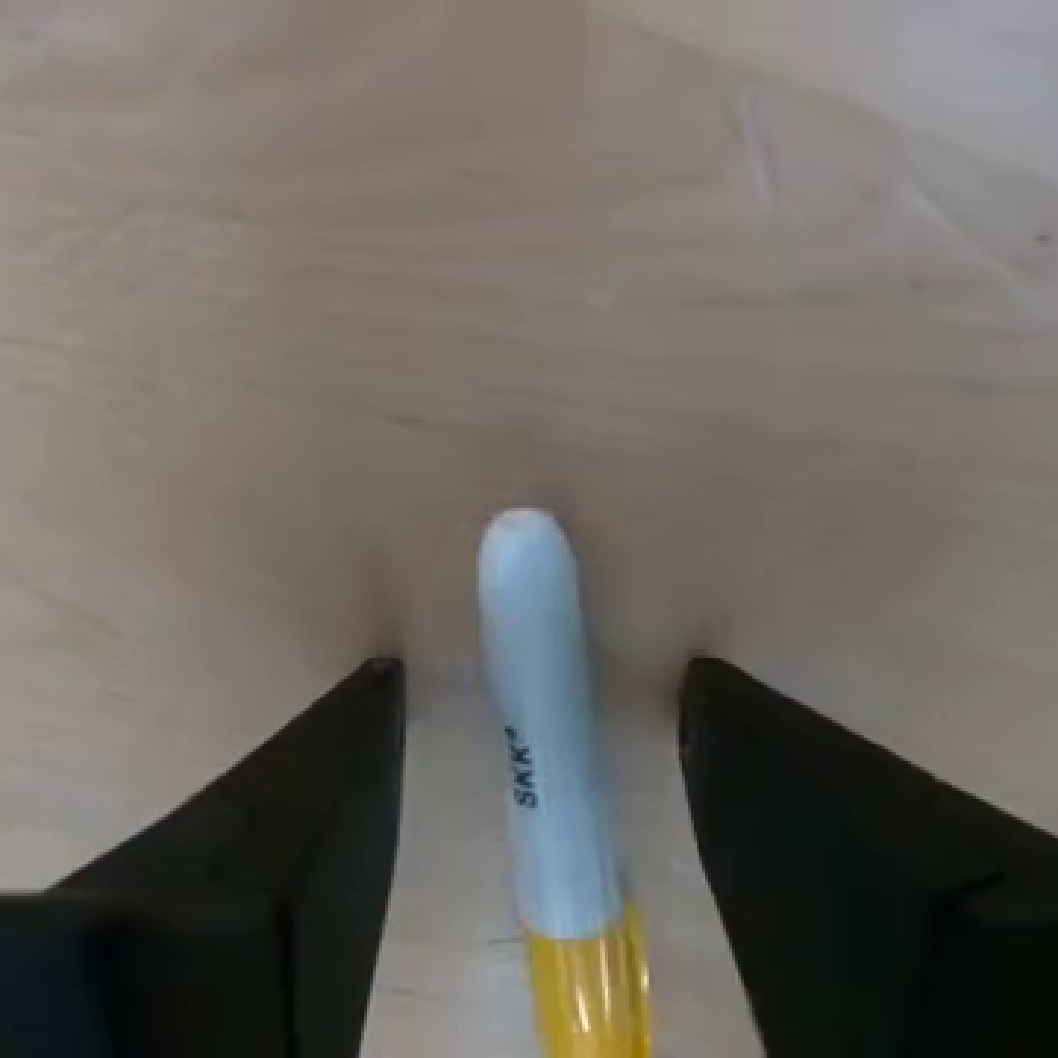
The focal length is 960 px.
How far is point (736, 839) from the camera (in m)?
0.088
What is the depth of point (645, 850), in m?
0.126
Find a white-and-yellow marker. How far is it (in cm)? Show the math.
Position in the image: (568, 891)
Endpoints: (510, 794), (600, 779)
Size in pixels = sqrt((600 - 510)^2 + (794 - 779)^2) = 91 px
Real size: about 1.1 cm
Distance from the camera = focal length * real size / size in pixels = 960 * 1.1 / 91 = 11.6 cm
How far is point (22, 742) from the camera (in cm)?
11.2
